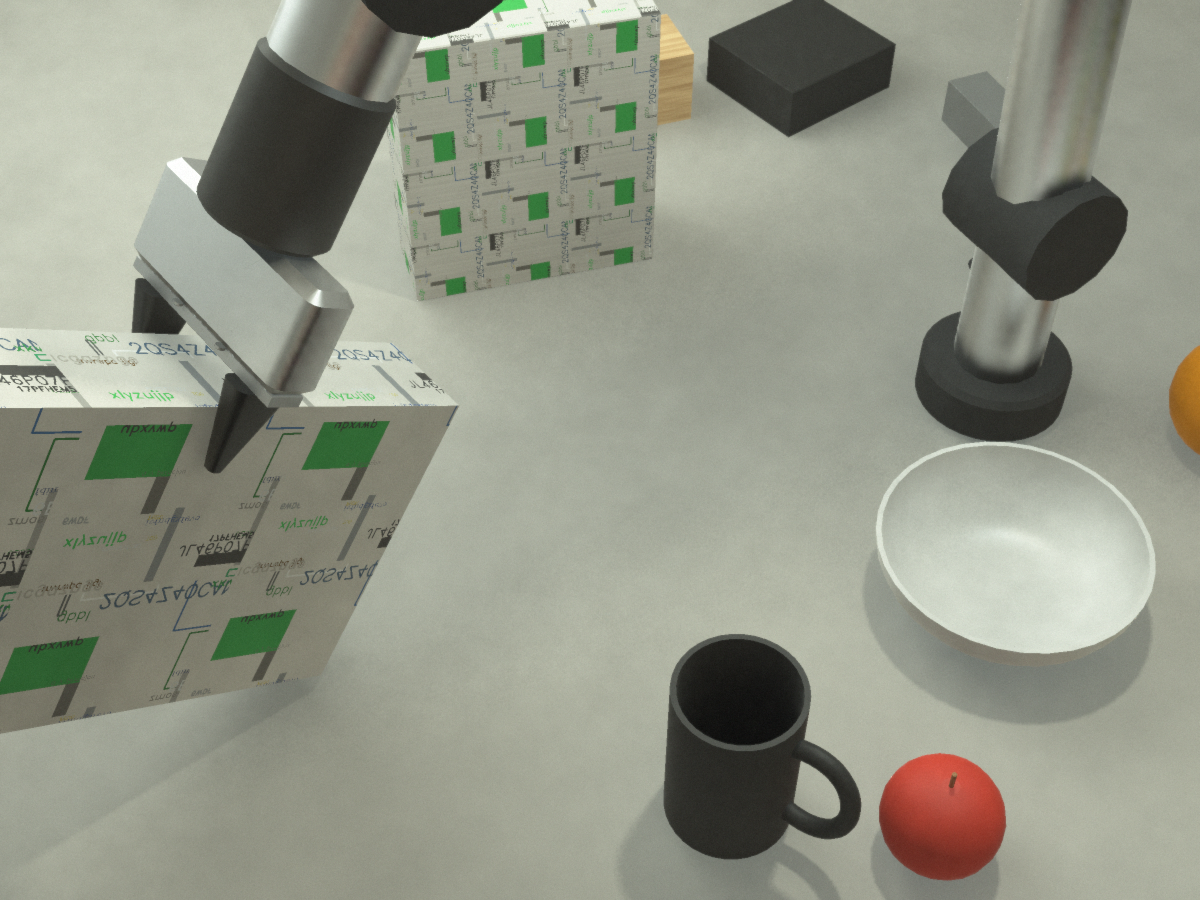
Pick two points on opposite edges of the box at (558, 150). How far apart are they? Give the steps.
Actual span ≈ 17.3 cm
Edges: (389, 150), (656, 150)
Span in pixels = 656 − 389 = 267 px
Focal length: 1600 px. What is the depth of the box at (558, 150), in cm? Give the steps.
Distance from the camera = focal length × actual span / span in pixels = 1600 × 17.3 / 267 = 103.7 cm
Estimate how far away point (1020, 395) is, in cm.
97.8
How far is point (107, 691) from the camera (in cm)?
74.7
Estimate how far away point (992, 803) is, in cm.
76.7
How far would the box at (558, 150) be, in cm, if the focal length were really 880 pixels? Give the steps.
Distance from the camera = focal length × actual span / span in pixels = 880 × 17.3 / 267 = 57.0 cm
